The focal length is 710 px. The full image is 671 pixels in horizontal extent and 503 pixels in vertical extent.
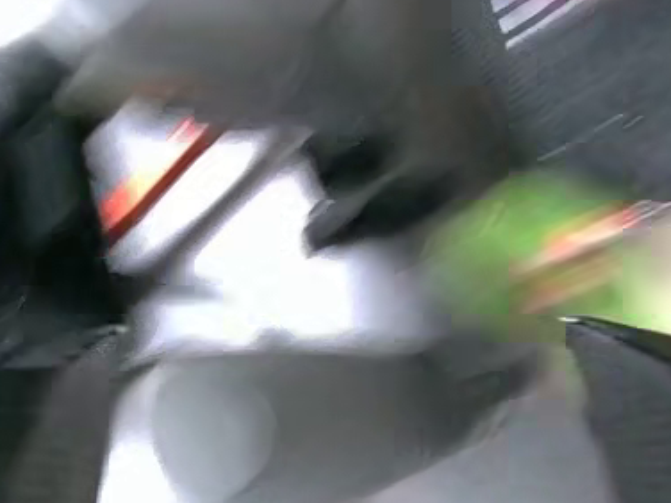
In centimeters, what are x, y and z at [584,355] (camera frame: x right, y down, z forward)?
(3.6, 1.5, 10.5)

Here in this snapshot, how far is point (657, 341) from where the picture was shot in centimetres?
9.3

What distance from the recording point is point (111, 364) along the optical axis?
0.101m

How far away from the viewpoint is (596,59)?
176 mm

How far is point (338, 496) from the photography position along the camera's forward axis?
13.74 inches

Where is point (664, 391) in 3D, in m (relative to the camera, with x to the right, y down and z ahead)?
(0.038, 0.016, 0.085)

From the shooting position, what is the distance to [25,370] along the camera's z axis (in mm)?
81

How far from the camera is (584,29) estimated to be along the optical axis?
0.177 metres

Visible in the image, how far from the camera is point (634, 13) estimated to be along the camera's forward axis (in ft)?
0.574

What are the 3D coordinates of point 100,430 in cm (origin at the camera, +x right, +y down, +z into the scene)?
(-3.2, 2.5, 9.4)

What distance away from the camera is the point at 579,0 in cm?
17.8

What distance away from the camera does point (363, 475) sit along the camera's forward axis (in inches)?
14.31

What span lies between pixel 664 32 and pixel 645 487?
0.122m

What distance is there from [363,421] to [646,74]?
0.240 m
